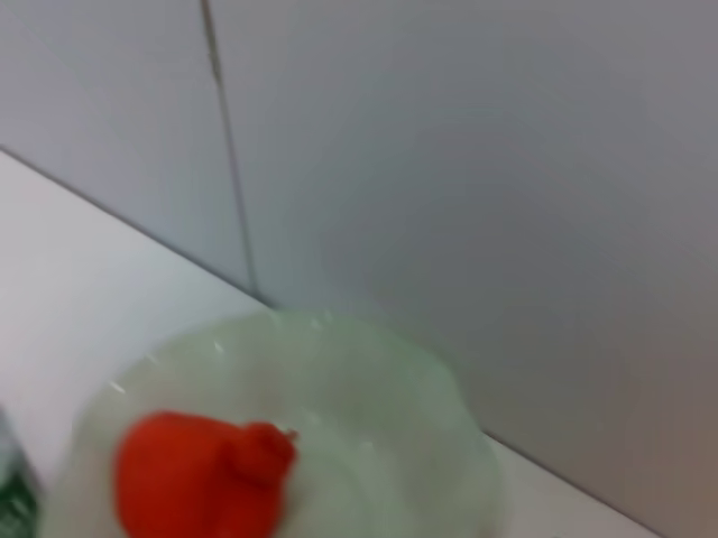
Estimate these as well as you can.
Comparing the orange @ 203,476 and the plate @ 370,392, the smaller distance from the camera belongs to the orange.
From the viewpoint of this photo, the point at 285,340 is 41cm away.
Looking through the camera, the point at 288,94 is about 36cm away.
From the viewpoint of this photo, the point at 361,101 is 33cm away.
